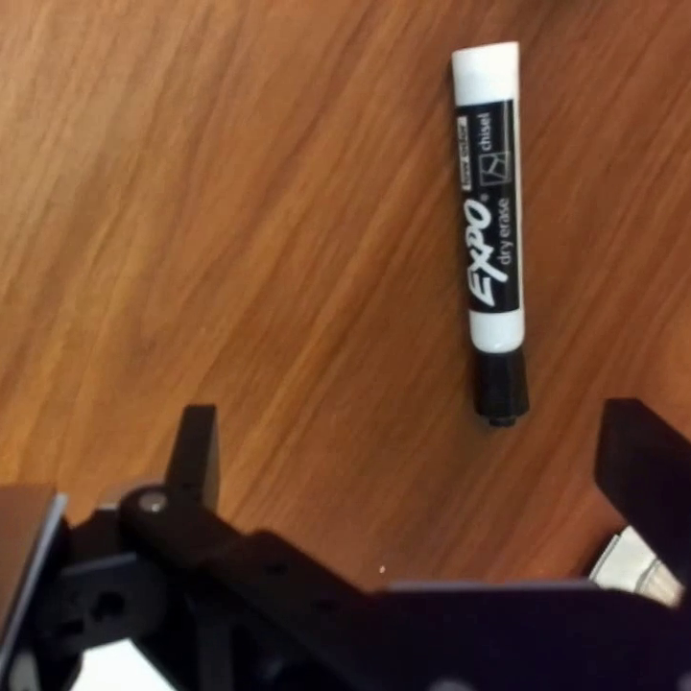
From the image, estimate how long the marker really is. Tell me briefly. Somewhere around 4.7 inches.
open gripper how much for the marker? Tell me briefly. I'd put it at 0.7 inches.
